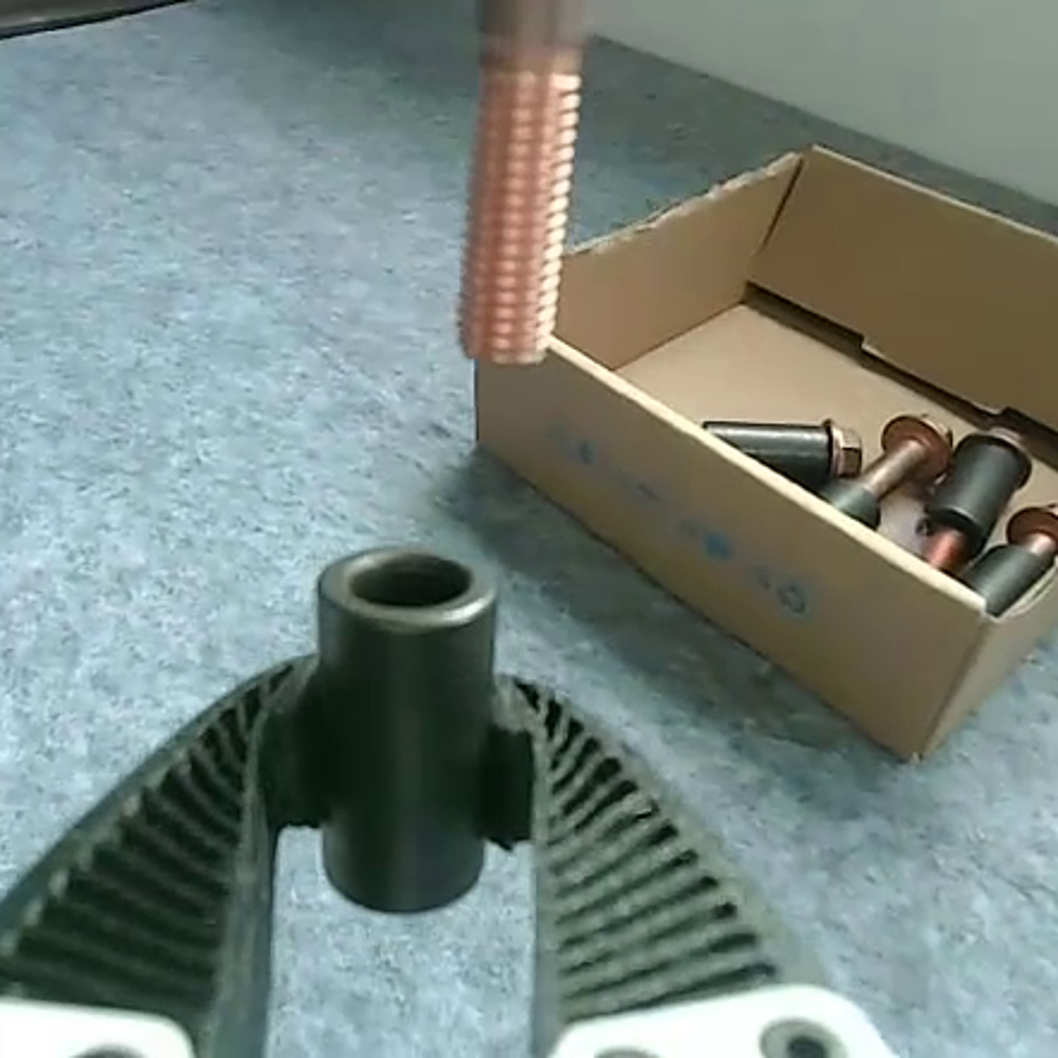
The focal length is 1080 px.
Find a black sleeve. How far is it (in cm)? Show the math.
Position in the image: (408, 724)
Opposite edges: (388, 910), (410, 549)
Size in the image = sqrt((410 - 388)**2 + (910 - 549)**2) = 362 px
Real size ~ 3.8 cm
Depth = focal length * real size / size in the image = 1080 * 3.8 / 362 = 11.3 cm
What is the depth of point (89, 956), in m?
0.080
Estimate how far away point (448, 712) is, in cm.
10.8
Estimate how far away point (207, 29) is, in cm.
61.1
